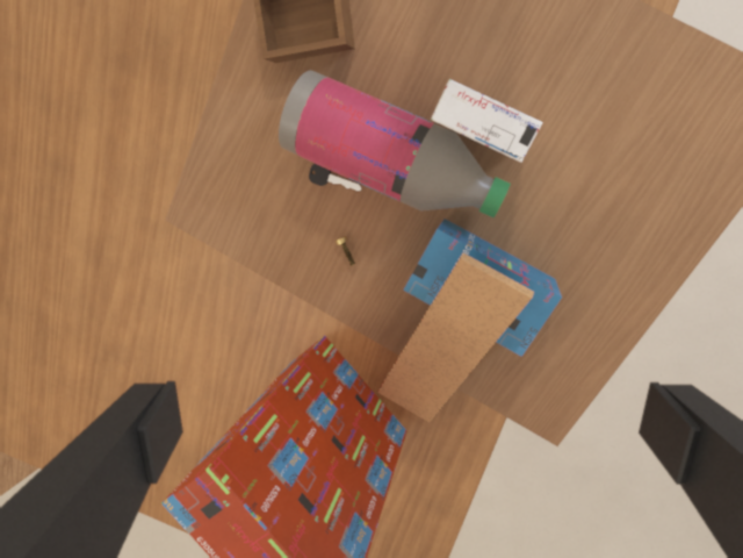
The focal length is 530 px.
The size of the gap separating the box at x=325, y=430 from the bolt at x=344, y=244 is 80 mm.
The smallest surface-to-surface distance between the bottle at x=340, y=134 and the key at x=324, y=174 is 15 mm.
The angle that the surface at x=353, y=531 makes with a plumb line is 0°.
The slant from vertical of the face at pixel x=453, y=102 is 90°.
